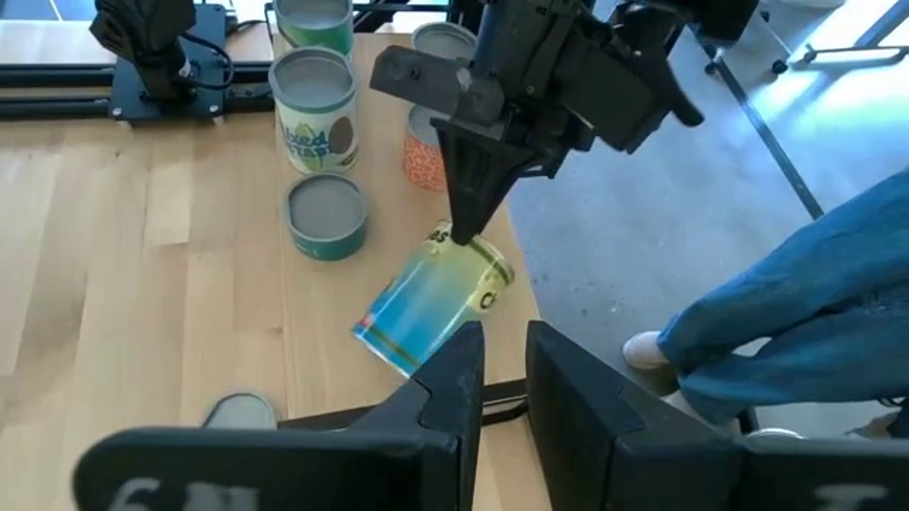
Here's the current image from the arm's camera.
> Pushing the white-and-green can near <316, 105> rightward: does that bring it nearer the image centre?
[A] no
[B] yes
B
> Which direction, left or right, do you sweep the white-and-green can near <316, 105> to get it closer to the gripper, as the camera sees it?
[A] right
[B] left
A
